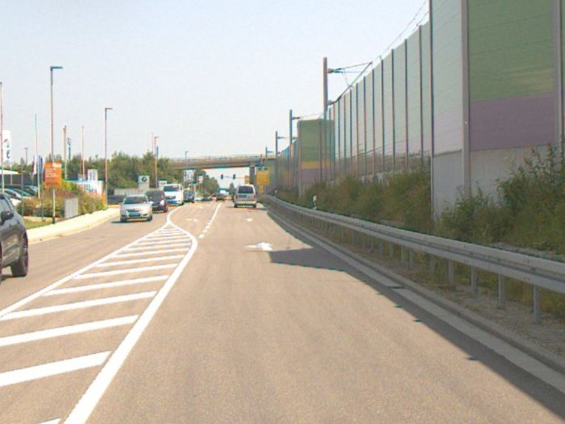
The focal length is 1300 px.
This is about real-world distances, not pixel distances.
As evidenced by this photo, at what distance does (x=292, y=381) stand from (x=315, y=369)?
1.82 feet

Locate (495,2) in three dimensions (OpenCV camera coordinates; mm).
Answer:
(4579, -4284, 27856)

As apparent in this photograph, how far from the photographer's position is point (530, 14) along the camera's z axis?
1056 inches

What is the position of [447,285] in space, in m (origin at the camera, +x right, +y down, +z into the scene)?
(2.58, 1.10, 20.30)

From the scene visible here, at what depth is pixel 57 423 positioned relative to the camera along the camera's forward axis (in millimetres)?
8660

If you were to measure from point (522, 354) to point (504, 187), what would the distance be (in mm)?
13894

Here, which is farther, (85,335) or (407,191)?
(407,191)

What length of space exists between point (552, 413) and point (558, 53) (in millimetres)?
17682

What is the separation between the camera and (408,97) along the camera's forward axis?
4806 centimetres

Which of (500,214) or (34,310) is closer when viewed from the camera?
(34,310)

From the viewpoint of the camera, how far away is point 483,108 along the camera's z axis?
28.4 metres

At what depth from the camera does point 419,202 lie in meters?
35.0

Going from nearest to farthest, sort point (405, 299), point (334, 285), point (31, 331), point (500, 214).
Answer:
point (31, 331) < point (405, 299) < point (334, 285) < point (500, 214)

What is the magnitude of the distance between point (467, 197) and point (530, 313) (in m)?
12.5

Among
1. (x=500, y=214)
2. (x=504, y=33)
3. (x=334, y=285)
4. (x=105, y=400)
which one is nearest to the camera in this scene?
(x=105, y=400)

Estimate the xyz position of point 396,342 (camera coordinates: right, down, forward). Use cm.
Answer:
(120, 130, 1361)

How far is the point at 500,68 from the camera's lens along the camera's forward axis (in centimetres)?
2773

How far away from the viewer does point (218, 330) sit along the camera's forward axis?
1441cm

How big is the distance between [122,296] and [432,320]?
544 centimetres

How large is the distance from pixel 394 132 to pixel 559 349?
39436 millimetres

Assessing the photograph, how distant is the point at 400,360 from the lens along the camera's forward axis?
39.4ft

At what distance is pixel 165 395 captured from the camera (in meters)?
9.89

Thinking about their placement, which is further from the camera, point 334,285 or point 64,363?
point 334,285
